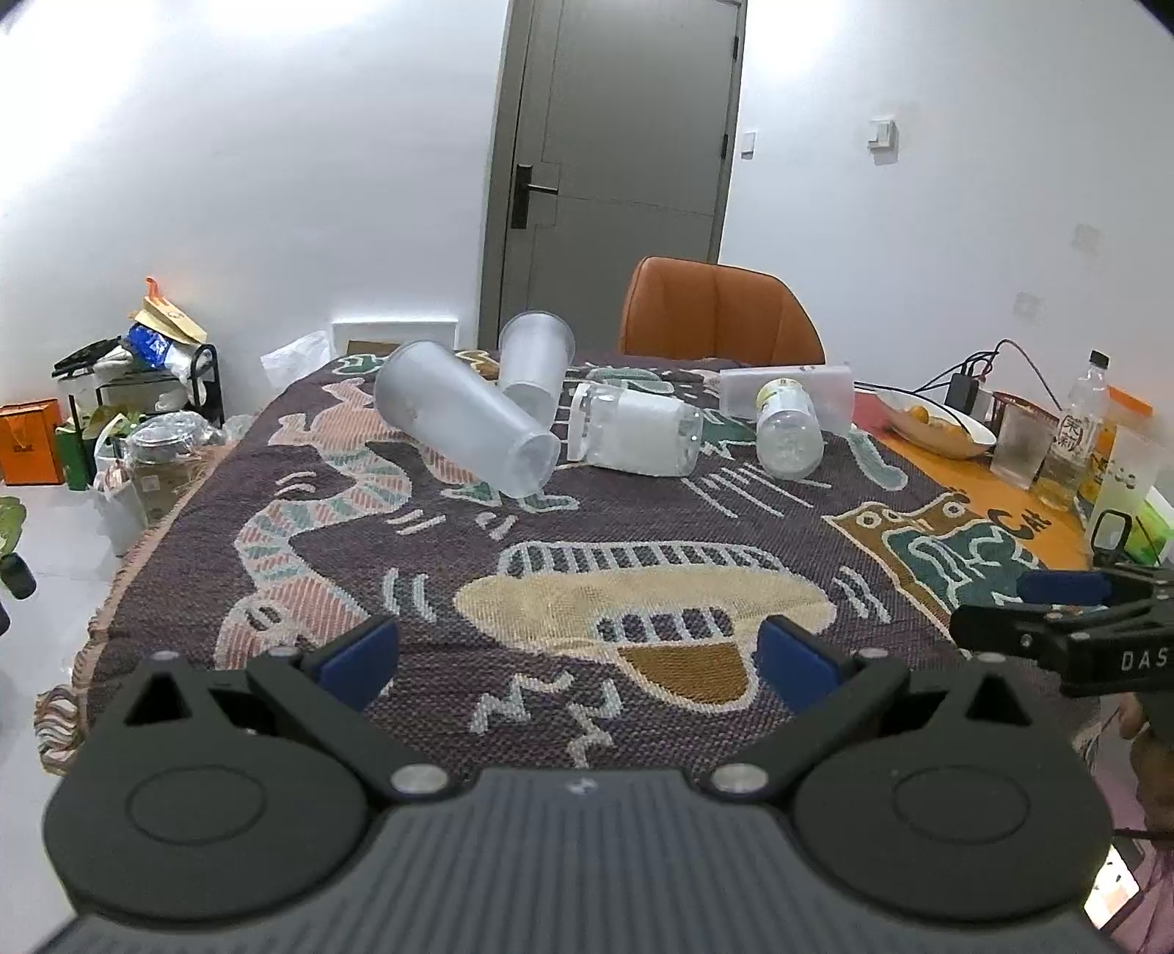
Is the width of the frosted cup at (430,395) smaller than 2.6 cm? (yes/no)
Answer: no
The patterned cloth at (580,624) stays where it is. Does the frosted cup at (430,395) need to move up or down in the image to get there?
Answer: down
